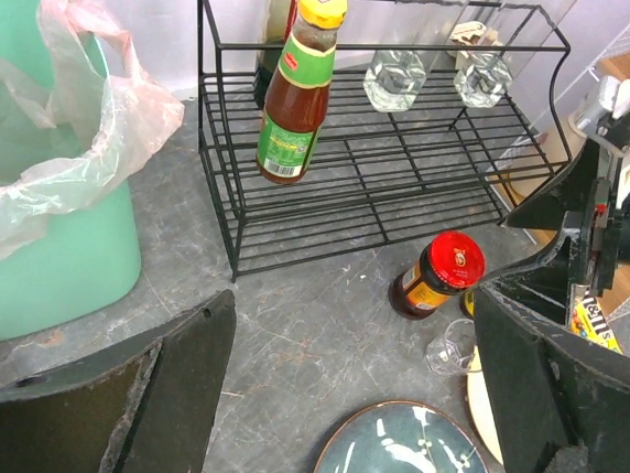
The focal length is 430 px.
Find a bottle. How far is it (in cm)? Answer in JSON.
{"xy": [297, 94], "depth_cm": 33.5}
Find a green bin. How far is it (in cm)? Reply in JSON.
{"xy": [72, 272], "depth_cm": 36.2}
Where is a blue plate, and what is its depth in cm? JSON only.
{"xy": [398, 443], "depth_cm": 48.5}
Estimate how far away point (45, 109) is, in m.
0.365
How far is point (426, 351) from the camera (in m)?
0.558
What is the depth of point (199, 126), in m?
0.556
